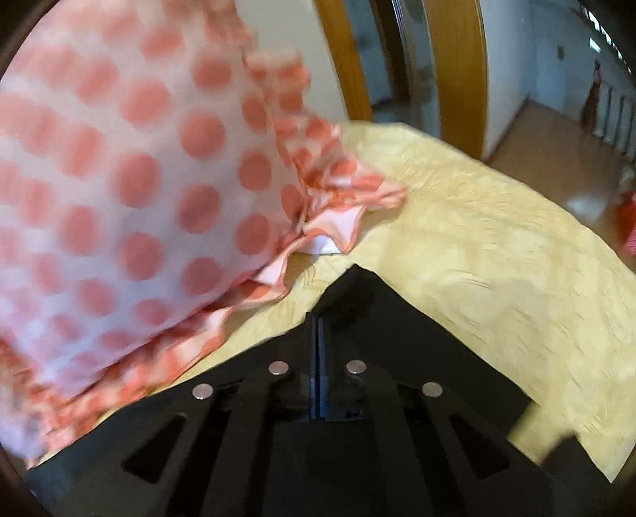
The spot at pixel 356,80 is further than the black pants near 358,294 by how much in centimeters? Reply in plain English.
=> About 20.5 cm.
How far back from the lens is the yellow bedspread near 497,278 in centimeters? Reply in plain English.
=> It's about 11.2 cm away.
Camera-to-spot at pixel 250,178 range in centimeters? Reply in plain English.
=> 13.1 cm.
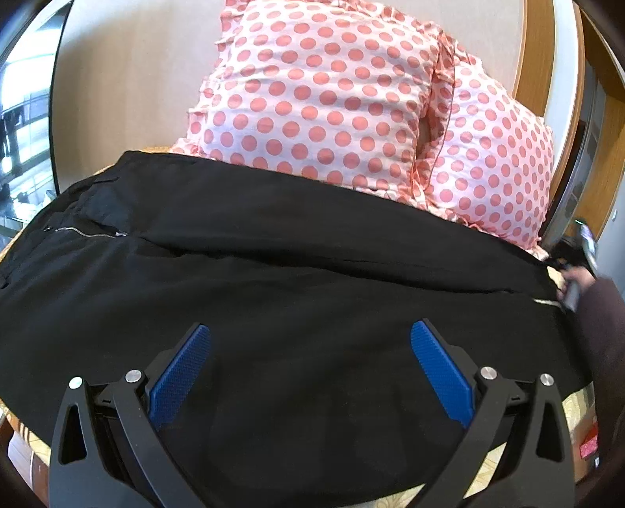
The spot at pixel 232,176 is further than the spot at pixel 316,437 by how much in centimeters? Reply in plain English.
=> About 21.8 cm.
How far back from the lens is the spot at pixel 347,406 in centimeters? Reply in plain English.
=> It's about 12.7 cm away.
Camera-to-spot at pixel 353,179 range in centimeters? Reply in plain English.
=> 40.0 cm.
